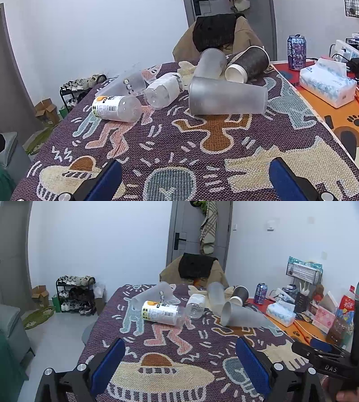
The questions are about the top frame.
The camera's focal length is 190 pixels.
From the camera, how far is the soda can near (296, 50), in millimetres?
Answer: 505 millimetres
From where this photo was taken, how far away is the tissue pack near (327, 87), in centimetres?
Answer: 33.9 centimetres
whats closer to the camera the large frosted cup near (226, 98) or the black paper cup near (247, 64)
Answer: the large frosted cup
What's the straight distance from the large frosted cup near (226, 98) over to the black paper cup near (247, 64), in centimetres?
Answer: 17.3 centimetres
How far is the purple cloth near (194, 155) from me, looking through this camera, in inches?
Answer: 11.8 inches
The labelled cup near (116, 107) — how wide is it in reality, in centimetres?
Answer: 6.1 centimetres
